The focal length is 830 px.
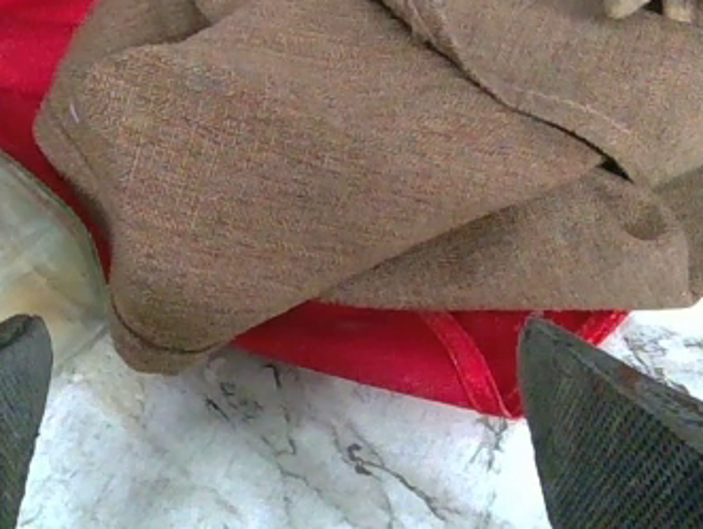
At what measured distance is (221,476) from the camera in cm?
21.9

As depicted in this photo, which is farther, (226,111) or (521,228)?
(521,228)

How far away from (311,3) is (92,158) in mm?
92

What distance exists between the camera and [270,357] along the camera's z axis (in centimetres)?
23.9

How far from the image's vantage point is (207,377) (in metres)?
0.23

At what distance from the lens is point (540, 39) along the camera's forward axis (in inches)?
9.03

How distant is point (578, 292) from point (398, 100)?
73mm

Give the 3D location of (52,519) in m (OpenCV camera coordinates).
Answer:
(-0.076, 0.065, 0.207)

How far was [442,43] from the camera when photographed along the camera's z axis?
0.22 meters

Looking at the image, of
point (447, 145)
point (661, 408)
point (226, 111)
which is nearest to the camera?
point (661, 408)

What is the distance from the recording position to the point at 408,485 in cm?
22.3

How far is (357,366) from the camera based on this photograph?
0.23 metres

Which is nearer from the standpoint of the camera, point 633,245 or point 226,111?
point 226,111

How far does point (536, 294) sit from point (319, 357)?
2.43 inches

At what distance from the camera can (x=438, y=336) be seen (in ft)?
0.76

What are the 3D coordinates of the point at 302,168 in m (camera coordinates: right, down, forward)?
(-0.011, -0.022, 0.190)

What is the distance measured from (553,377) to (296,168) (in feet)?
0.27

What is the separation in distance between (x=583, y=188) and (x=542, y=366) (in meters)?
0.10

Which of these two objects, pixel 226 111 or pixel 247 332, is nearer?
pixel 226 111

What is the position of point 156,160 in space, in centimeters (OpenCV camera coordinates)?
(-4.3, -2.3, 18.0)

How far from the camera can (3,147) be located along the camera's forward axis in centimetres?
21.9

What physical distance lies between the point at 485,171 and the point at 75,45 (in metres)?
0.13

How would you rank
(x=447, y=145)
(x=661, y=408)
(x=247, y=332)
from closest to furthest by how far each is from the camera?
(x=661, y=408)
(x=447, y=145)
(x=247, y=332)
